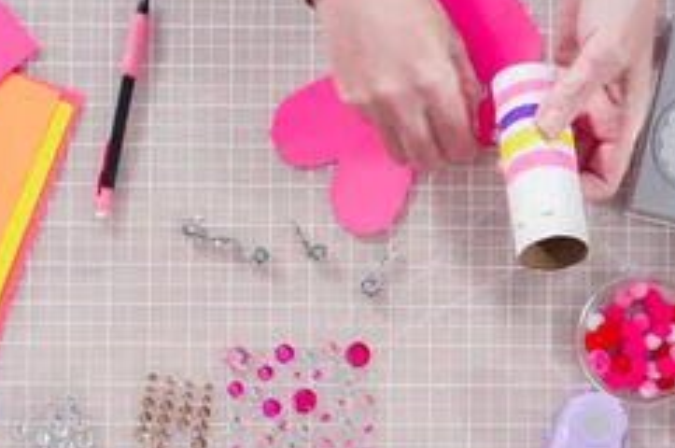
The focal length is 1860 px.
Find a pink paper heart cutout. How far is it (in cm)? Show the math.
Pixel: (357, 141)
Edges: (298, 166), (522, 4)
Apparent size = √((522 - 298)² + (166 - 4)²) = 276 px
Real size ≈ 17.7 cm
Distance = focal length × real size / apparent size = 1860 × 17.7 / 276 = 119.3 cm
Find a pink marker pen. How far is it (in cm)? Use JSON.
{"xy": [121, 107], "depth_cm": 118.4}
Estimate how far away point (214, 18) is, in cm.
119.6
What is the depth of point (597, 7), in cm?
109.5
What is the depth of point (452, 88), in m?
1.089
